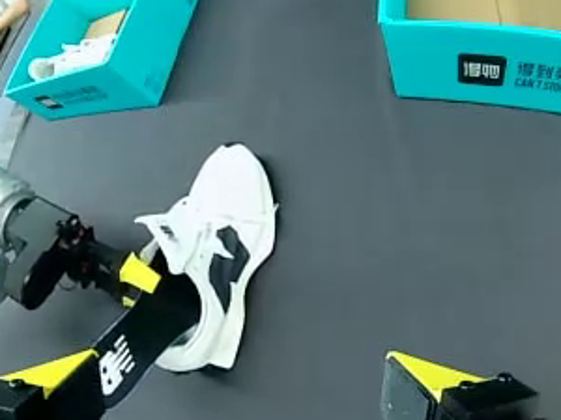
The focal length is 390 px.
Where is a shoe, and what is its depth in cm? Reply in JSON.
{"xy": [217, 234], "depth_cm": 44.1}
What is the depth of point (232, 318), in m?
0.456
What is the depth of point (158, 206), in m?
0.591
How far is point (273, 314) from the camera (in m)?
0.461
